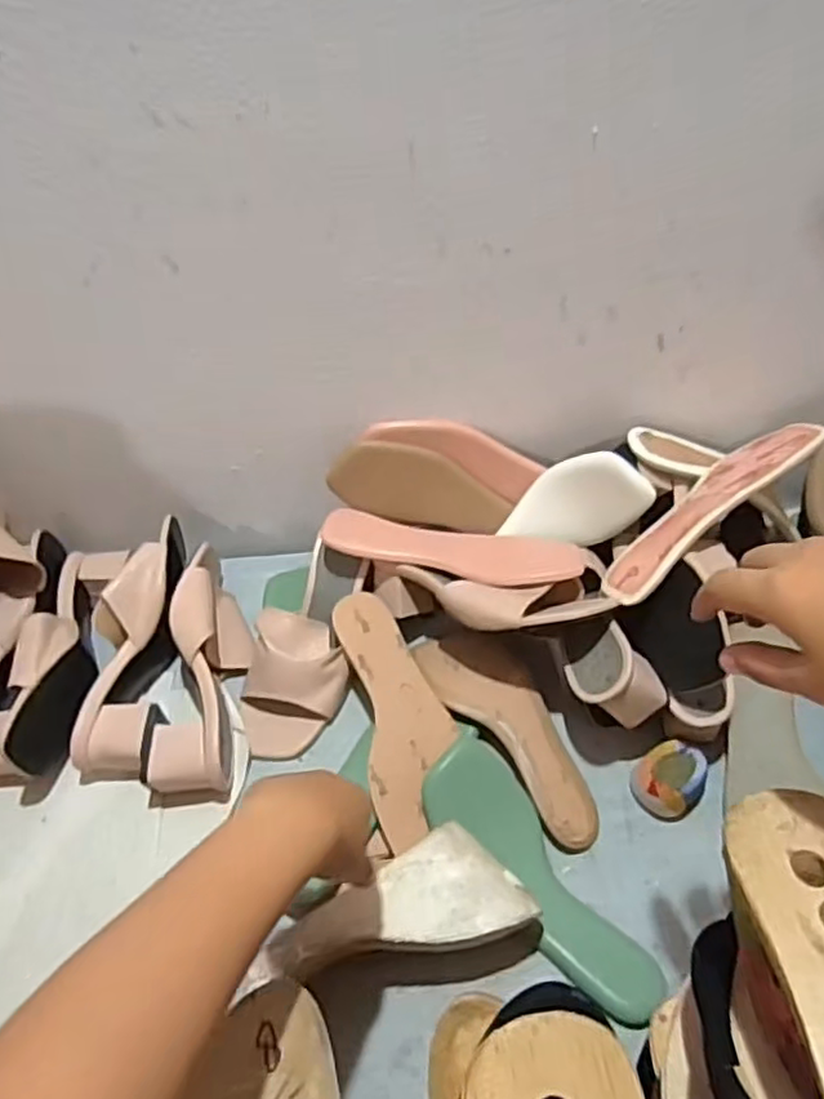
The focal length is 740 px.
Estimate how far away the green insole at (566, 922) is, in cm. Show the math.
Opposite edges: (438, 757), (657, 1007)
Actual size ~ 25.7 cm
Apparent size = sqrt((657 - 438)**2 + (1007 - 757)**2) = 332 px
Distance from the camera = focal length * actual size / apparent size = 740 * 25.7 / 332 = 57.3 cm
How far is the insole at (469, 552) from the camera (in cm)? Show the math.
Opposite edges: (319, 532), (584, 572)
Actual size ~ 25.2 cm
Apparent size = sqrt((584 - 319)**2 + (572 - 532)**2) = 268 px
Distance from the camera = focal length * actual size / apparent size = 740 * 25.2 / 268 = 69.6 cm
